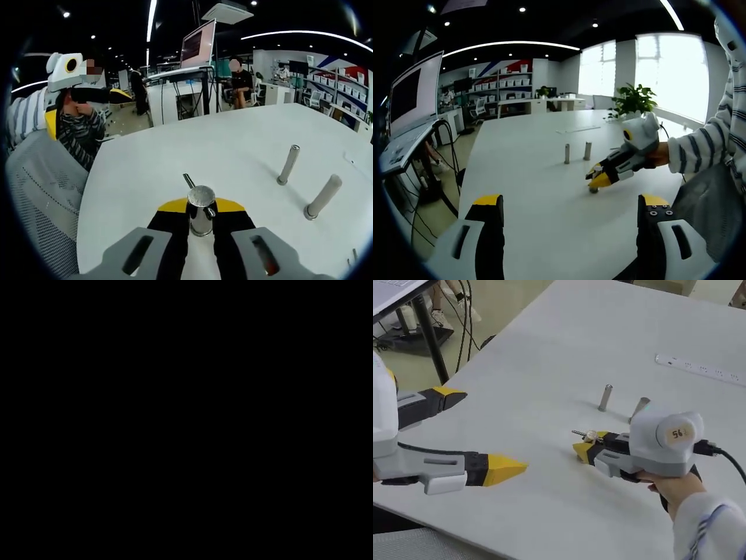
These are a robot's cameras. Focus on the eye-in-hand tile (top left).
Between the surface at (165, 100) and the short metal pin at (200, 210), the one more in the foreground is the short metal pin at (200, 210).
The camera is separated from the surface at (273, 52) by 336.8 centimeters.
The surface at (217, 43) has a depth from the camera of 130.6 centimeters.
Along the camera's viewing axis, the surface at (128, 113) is 376.9 centimeters out.
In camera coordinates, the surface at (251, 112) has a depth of 44.7 centimeters.
